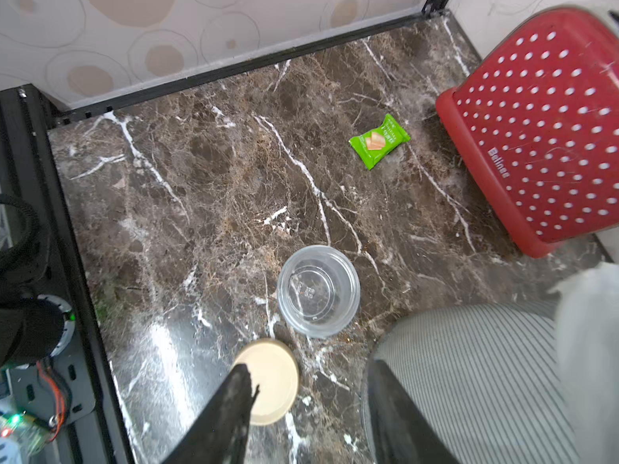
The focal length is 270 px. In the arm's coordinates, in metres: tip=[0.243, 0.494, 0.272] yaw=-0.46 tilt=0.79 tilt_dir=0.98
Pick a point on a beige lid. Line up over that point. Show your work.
Beige lid: at (267, 358)
Where the gripper would land: (284, 335)
Error right in the picture ≈ -0.020 m
Error up in the picture ≈ -0.022 m
Picture right, in the arm's axes = (cos(yaw), sin(yaw)) = (cos(-0.46), sin(-0.46)) = (0.896, -0.444)
Picture up, in the arm's axes = (-sin(yaw), cos(yaw)) = (0.444, 0.896)
Move = error right × picture right + error up × picture up = -0.020 × (0.896, -0.444) + (-0.022) × (0.444, 0.896) = (-0.028, -0.011) m
Target = tip + move = (0.243, 0.494) + (-0.028, -0.011) = (0.215, 0.483) m
Length of the move = √((-0.028)² + (-0.011)²) = 0.030 m
Already lined up (within 0.02 m)? 0.030 ≥ 0.02, so no
